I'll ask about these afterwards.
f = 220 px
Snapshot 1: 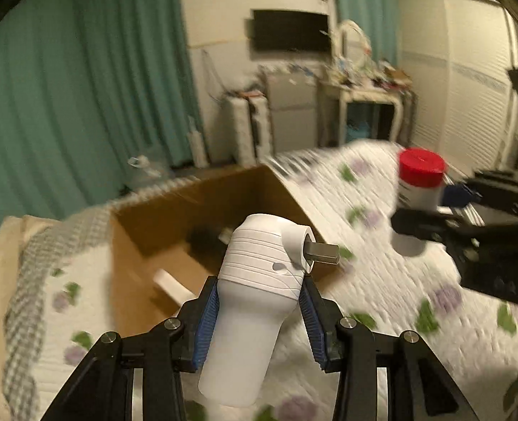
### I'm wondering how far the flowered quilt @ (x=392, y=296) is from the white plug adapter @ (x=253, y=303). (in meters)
around 0.23m

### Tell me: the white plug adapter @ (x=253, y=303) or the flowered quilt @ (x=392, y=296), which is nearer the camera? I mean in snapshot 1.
the white plug adapter

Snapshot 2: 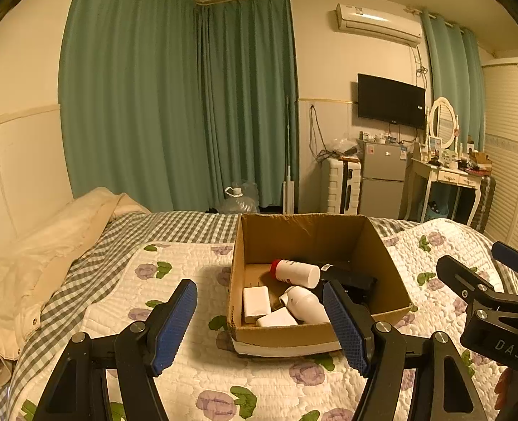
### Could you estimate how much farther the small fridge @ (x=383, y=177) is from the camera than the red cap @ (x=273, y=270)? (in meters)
around 1.24m

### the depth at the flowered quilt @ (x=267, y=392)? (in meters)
around 0.20m

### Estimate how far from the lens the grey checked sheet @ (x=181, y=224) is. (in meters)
around 0.54m

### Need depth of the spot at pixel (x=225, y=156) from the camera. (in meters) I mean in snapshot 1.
around 2.16m

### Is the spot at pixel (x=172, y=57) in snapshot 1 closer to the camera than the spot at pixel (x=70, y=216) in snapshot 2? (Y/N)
N

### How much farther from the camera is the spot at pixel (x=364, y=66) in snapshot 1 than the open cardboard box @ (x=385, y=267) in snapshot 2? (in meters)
1.42m

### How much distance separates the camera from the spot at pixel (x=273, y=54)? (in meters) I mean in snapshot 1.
around 1.62m

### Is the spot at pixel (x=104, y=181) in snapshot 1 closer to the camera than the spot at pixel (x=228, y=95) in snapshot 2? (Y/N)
Y

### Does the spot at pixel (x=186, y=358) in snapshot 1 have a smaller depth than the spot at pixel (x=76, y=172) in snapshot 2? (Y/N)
Y

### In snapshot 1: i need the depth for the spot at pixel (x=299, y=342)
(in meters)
around 0.23m

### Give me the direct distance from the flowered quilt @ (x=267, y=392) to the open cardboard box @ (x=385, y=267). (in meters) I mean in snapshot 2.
around 0.24m

